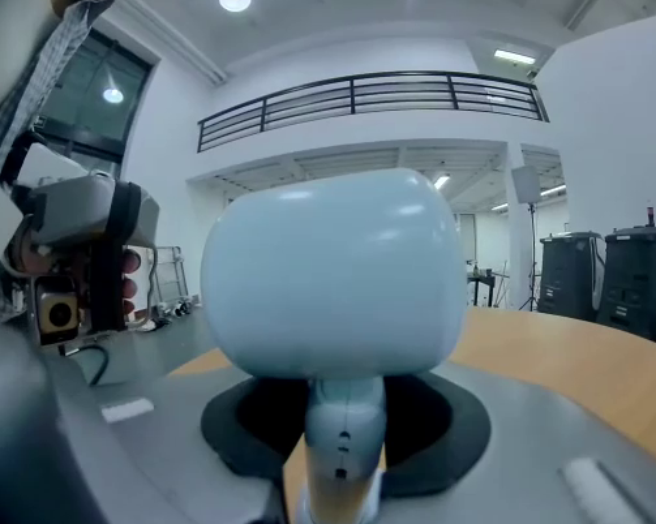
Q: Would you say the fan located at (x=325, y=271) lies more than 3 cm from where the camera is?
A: yes
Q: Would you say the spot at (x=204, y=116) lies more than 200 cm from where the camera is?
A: yes
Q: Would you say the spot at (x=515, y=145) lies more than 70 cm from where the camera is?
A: yes
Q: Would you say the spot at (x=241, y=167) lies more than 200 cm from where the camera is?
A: yes
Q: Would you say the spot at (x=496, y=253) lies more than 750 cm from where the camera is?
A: no
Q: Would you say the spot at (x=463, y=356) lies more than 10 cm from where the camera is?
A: yes
